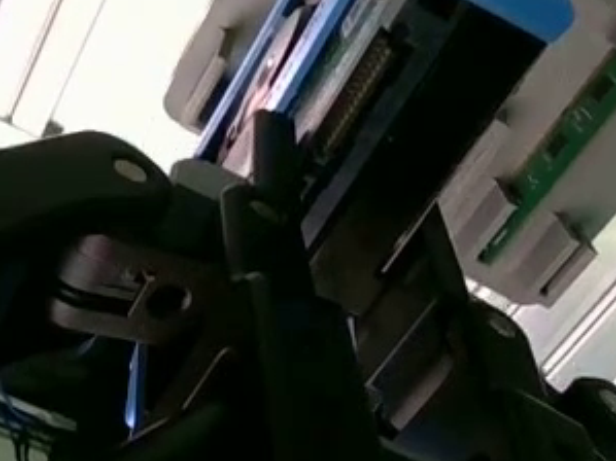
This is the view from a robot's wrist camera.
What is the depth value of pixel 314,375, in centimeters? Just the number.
8.8
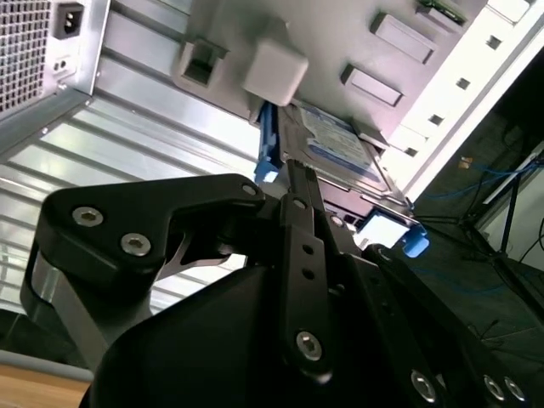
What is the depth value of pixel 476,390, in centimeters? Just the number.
7.7
